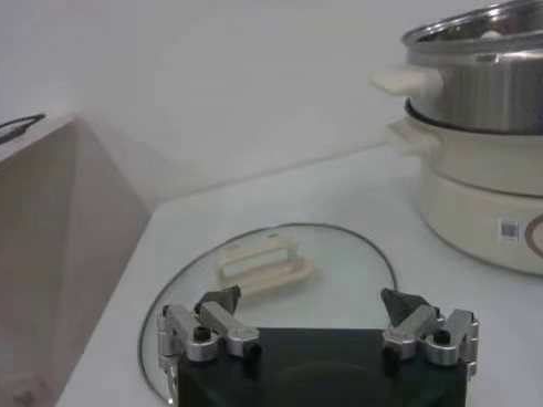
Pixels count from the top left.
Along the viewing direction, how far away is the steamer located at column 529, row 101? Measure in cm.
25.4cm
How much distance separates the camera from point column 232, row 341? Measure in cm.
14.8cm
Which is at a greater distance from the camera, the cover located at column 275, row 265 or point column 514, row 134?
The cover located at column 275, row 265
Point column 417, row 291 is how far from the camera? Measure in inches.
14.0in
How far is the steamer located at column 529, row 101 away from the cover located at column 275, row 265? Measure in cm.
26.8cm
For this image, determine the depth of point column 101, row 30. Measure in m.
0.597m
